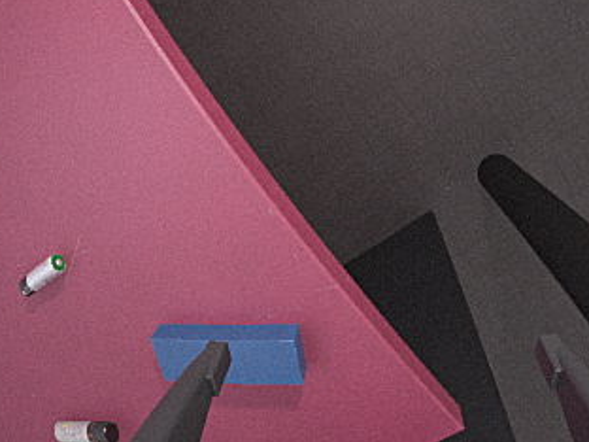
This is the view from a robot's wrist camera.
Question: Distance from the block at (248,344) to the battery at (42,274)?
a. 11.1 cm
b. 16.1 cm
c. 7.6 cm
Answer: b

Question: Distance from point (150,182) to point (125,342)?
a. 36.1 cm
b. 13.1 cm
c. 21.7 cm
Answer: b

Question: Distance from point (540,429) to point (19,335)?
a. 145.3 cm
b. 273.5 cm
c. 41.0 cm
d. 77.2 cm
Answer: a

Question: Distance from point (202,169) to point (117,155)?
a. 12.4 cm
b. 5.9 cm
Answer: b

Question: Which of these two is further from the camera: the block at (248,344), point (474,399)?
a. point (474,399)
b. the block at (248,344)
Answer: a

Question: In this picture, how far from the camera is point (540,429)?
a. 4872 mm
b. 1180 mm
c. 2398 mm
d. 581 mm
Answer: b

